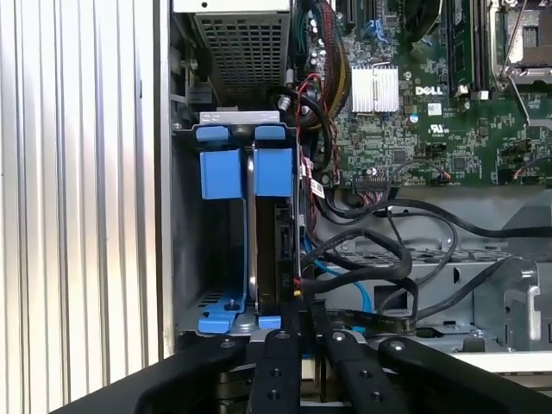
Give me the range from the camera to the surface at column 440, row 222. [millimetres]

336 mm

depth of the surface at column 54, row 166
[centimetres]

33.8 cm

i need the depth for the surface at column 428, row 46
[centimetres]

32.5 cm

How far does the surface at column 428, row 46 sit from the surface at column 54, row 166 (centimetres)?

38.4 cm

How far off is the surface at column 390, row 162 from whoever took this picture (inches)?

12.8 in

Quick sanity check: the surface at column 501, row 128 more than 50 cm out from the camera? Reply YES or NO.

NO

